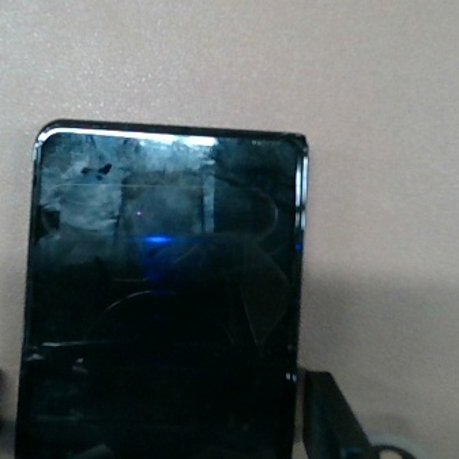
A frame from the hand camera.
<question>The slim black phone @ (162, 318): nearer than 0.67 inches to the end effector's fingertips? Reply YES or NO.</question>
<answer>NO.</answer>
